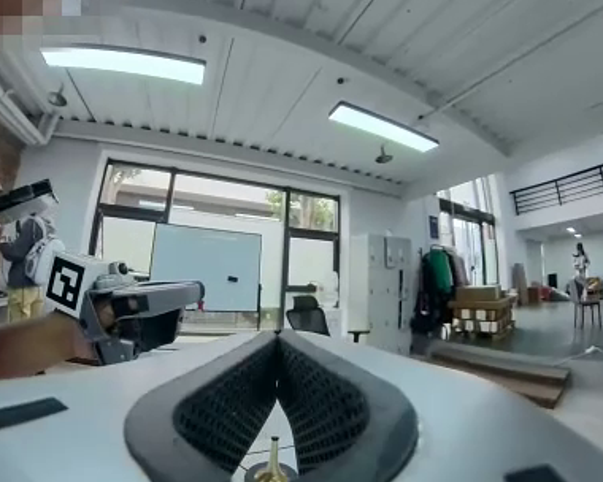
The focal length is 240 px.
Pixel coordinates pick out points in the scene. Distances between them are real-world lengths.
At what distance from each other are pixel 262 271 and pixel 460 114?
3.088 meters

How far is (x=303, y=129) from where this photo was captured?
258.8 centimetres

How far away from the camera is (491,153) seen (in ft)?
8.385

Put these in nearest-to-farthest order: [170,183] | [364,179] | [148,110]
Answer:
[148,110] → [170,183] → [364,179]

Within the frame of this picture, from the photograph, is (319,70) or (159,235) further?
(159,235)

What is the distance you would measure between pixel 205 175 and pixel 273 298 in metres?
2.028

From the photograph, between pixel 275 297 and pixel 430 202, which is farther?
pixel 430 202

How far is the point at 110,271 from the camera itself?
261 millimetres

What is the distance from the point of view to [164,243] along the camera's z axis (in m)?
2.278

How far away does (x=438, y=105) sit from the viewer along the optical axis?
73.75 inches

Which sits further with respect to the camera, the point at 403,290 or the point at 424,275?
the point at 424,275

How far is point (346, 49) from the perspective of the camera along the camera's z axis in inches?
56.66

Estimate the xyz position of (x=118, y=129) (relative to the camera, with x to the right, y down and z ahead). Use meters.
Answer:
(-2.273, -1.363, 2.299)

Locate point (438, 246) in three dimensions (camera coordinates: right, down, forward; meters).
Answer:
(2.522, 0.138, 4.193)

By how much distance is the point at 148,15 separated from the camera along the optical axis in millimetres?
913

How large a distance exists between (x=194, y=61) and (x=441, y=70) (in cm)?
192.5

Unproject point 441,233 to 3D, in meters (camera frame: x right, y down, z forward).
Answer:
(2.828, -0.099, 4.565)

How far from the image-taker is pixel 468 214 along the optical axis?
4995 mm

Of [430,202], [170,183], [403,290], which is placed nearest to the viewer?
[170,183]

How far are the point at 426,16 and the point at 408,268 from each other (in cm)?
311.1

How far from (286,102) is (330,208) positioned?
211.7 centimetres

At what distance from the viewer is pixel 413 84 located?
173.9 cm

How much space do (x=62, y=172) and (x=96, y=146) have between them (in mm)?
548
